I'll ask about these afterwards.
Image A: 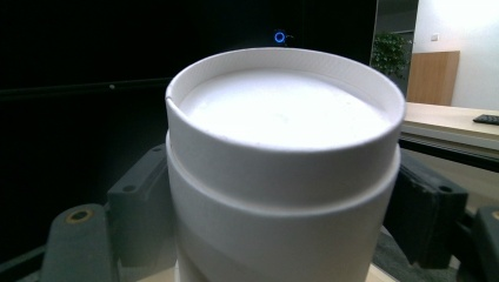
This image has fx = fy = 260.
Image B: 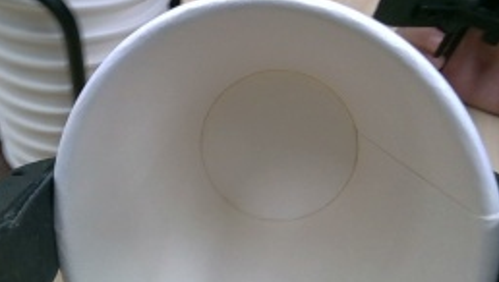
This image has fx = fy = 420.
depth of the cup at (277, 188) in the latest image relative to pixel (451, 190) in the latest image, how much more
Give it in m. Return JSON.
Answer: {"estimate_m": 0.047}
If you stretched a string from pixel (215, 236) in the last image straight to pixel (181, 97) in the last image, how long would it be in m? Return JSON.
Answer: {"estimate_m": 0.039}
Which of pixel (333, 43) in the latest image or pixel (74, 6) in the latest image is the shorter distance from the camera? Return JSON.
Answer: {"estimate": "pixel (333, 43) in the latest image"}
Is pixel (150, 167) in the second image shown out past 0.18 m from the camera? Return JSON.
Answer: {"estimate": false}
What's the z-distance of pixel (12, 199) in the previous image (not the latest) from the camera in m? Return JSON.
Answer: {"estimate_m": 1.017}
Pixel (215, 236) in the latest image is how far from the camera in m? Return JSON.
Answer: {"estimate_m": 0.111}
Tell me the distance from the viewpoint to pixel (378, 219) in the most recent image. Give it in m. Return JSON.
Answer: {"estimate_m": 0.098}
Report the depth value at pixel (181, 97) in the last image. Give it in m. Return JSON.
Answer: {"estimate_m": 0.095}
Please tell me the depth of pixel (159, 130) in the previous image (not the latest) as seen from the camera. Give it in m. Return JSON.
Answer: {"estimate_m": 1.226}
